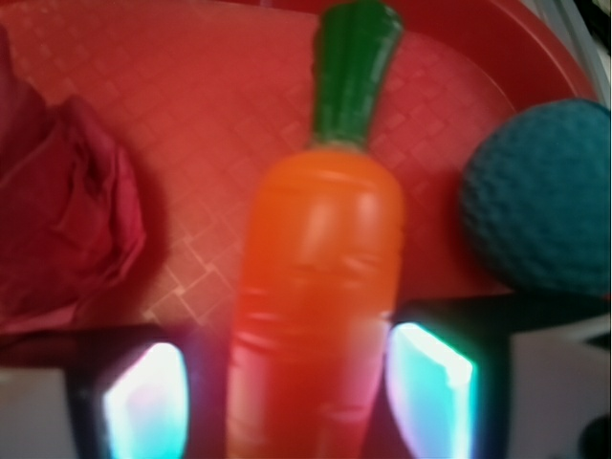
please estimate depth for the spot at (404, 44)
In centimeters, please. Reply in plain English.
From where the picture was taken, the spot at (404, 44) is about 8.8 centimeters away.
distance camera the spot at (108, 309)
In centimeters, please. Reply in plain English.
Along the camera's viewing axis, the spot at (108, 309) is 6.6 centimeters out.
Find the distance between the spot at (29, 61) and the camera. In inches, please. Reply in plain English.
The range from the camera to the spot at (29, 61) is 2.9 inches.
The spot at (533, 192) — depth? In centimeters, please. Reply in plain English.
Relative to the camera, the spot at (533, 192) sits at a depth of 5.3 centimeters.
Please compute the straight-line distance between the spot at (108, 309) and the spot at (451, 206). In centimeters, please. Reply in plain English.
From the spot at (108, 309) to the spot at (451, 206) it is 8.5 centimeters.
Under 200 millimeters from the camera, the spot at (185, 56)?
Yes
